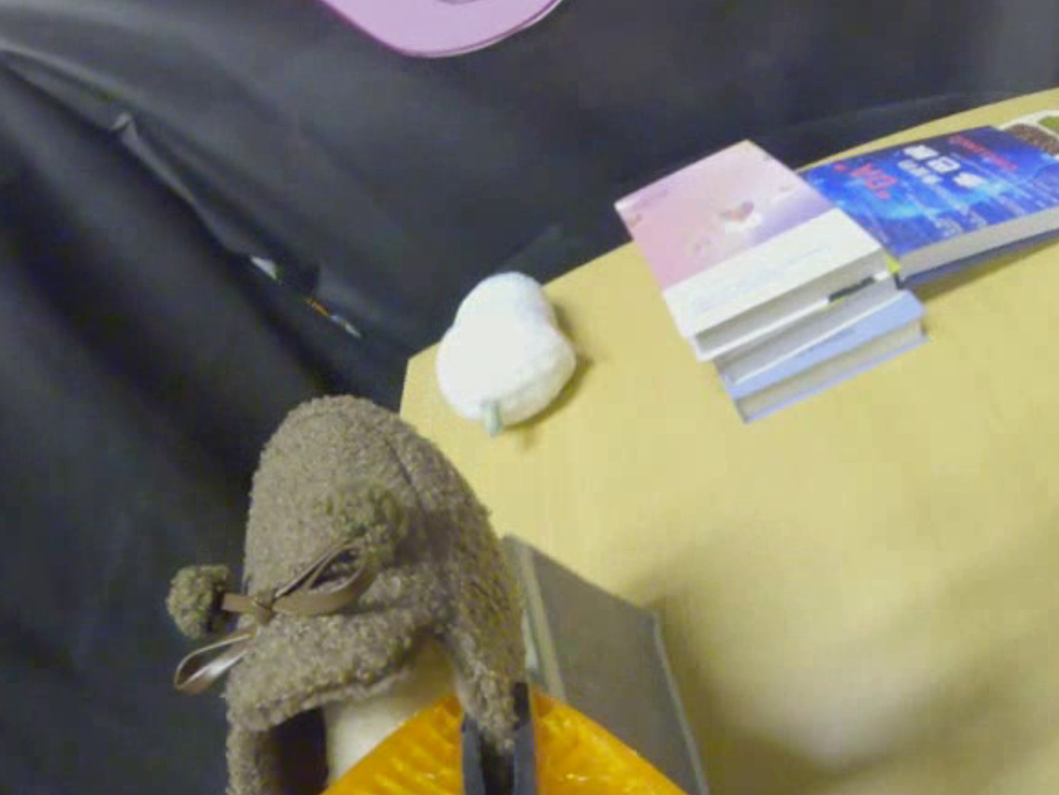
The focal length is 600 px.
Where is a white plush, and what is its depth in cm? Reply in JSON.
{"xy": [511, 358], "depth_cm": 50.5}
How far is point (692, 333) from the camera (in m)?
0.36
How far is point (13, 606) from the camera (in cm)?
37.7
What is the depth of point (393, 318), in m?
0.87
